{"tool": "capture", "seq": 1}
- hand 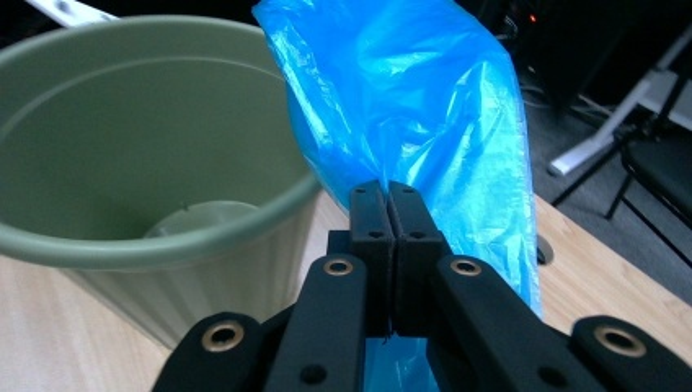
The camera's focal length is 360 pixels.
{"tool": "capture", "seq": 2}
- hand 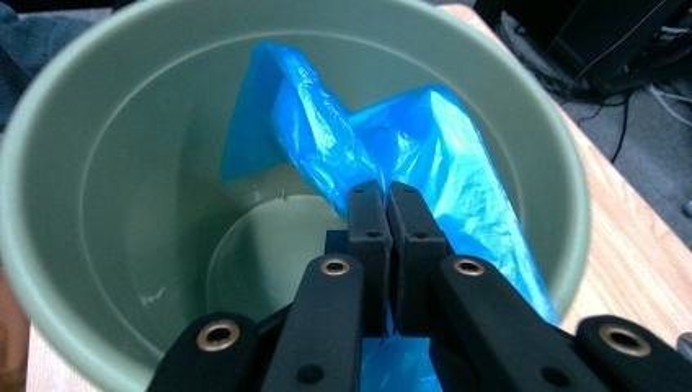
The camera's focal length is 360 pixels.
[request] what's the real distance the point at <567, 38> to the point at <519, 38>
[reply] 24.2 cm
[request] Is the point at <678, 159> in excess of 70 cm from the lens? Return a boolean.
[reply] True
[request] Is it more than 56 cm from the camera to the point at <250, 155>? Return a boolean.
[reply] False
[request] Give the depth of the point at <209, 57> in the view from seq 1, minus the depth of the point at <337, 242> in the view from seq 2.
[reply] 17.9 cm
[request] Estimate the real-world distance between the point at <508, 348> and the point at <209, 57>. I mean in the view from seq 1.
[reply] 28.4 cm
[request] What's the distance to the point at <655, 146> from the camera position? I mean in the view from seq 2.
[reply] 138.2 cm
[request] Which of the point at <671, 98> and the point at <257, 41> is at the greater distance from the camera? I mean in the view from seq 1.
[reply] The point at <671, 98>
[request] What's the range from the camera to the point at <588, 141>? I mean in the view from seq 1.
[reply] 160.8 cm
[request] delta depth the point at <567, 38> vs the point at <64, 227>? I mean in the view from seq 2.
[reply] 124.6 cm
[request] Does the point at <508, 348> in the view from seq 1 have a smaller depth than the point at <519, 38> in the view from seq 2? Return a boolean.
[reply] True
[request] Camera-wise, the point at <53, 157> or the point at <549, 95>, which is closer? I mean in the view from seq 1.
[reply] The point at <53, 157>
